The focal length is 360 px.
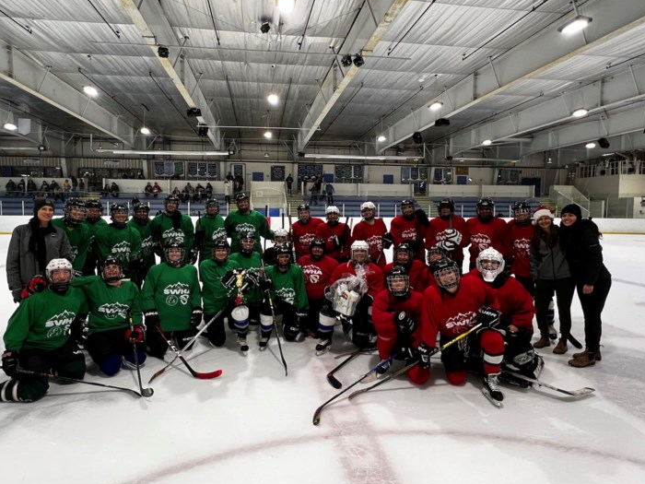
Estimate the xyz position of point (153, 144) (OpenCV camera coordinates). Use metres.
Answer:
(-9.37, -5.41, 19.54)

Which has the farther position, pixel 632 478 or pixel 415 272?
pixel 415 272

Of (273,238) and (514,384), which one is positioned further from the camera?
(273,238)

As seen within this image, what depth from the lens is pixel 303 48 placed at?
7.92 metres

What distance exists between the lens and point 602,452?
7.26 feet

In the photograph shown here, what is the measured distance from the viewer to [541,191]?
23.9m

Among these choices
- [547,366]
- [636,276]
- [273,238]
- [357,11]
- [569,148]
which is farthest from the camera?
[569,148]

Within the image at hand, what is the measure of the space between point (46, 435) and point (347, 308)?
2396mm

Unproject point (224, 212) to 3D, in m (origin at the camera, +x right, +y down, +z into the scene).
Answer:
(-3.85, -1.17, 14.01)

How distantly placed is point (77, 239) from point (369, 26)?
551 cm

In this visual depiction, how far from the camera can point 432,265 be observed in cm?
332

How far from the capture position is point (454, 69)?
9427 millimetres

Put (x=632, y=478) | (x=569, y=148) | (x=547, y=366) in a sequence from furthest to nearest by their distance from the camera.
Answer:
1. (x=569, y=148)
2. (x=547, y=366)
3. (x=632, y=478)

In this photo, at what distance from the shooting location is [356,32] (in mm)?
6627

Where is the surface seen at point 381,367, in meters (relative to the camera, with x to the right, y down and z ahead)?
(0.46, 1.00, 2.97)

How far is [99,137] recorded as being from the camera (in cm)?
1979

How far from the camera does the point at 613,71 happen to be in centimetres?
980

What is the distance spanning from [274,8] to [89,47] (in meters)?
4.75

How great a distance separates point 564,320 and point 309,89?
965 cm

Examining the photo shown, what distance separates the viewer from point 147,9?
5641 millimetres

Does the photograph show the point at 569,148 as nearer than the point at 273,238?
No

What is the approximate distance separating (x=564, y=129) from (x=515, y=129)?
16.3 feet

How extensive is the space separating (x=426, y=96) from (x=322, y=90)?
3.97 meters
